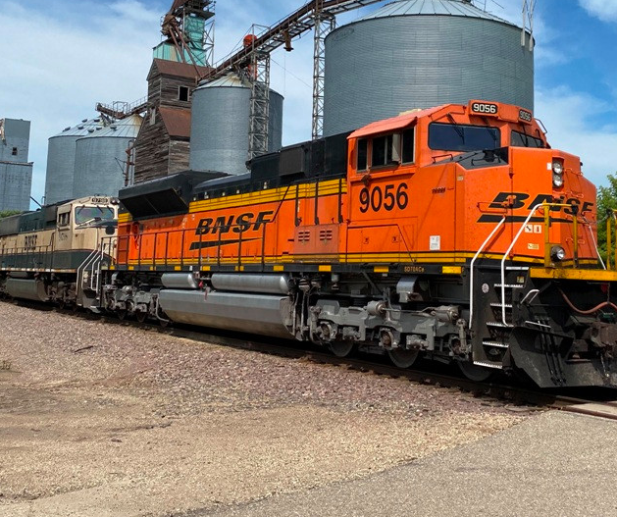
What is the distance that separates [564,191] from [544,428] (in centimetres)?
344

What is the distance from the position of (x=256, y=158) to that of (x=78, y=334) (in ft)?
19.7

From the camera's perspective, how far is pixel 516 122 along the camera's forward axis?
9807 millimetres

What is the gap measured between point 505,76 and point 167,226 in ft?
66.7

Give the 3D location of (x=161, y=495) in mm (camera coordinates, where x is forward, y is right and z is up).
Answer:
(4834, -988, -1589)

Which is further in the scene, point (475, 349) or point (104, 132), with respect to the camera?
point (104, 132)

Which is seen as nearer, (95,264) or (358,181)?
(358,181)

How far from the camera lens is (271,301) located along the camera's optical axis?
12.5 meters

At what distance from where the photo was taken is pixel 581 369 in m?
8.29

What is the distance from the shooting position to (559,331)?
816 centimetres

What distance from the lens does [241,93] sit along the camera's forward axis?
43.4 metres

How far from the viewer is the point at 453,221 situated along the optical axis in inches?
348

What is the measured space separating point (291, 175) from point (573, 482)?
829 cm

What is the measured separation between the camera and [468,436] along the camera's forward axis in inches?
261

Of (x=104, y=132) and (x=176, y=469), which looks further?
(x=104, y=132)

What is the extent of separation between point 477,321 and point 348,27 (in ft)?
89.3

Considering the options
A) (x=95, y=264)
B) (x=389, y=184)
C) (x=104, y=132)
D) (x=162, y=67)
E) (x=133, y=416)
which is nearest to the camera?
(x=133, y=416)

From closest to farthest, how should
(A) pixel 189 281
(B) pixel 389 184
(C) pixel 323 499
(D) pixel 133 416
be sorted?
(C) pixel 323 499 → (D) pixel 133 416 → (B) pixel 389 184 → (A) pixel 189 281

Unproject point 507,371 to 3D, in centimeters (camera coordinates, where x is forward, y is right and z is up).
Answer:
(858, 242, -136)

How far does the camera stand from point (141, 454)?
5.94 meters

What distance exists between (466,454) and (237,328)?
8523 millimetres

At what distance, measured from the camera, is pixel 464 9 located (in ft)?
103

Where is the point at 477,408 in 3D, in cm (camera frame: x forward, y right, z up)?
(796, 189, -168)
